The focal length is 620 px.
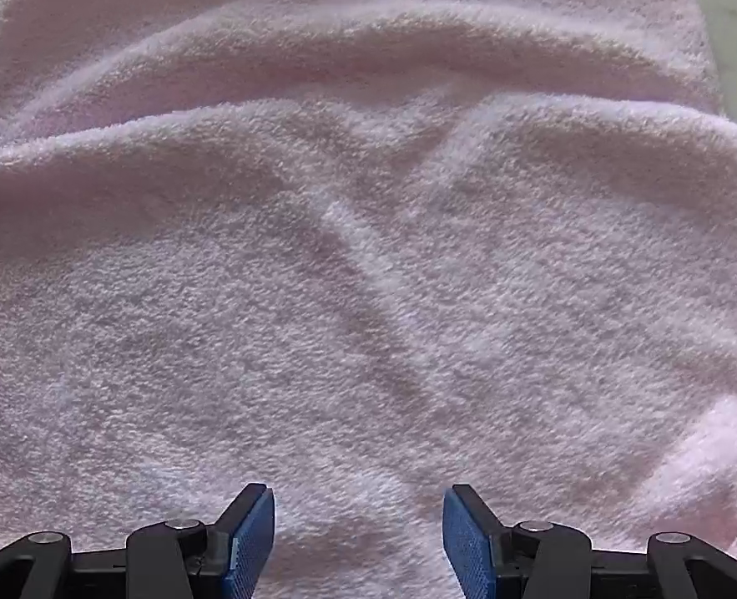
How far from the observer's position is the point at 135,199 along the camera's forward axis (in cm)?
21.4

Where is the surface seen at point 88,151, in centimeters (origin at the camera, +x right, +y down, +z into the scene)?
(-10.5, -5.8, 21.6)

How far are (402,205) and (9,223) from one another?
150mm

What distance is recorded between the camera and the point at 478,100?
0.218m

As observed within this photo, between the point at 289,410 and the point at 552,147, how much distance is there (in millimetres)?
129

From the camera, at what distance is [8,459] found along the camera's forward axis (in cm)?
19.6

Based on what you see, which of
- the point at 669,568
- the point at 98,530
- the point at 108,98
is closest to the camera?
the point at 669,568

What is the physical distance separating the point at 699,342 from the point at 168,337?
18.7 cm

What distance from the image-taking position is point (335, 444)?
201mm

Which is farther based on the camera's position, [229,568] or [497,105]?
[497,105]

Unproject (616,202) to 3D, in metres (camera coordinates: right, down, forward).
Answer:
(0.089, -0.036, 0.211)

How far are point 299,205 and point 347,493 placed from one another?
98 millimetres

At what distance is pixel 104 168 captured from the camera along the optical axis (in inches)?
8.50

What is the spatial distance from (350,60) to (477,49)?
4.7cm

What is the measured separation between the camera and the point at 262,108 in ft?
0.707

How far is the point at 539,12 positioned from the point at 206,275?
16.1 centimetres

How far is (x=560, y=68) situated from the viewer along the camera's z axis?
218mm

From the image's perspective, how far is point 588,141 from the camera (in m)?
0.211

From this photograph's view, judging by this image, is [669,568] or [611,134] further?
[611,134]

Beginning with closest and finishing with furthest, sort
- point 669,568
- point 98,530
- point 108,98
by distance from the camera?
point 669,568 → point 98,530 → point 108,98

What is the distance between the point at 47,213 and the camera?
0.701 ft

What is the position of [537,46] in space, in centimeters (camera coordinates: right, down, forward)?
(6.4, -9.7, 21.9)

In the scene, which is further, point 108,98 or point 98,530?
point 108,98
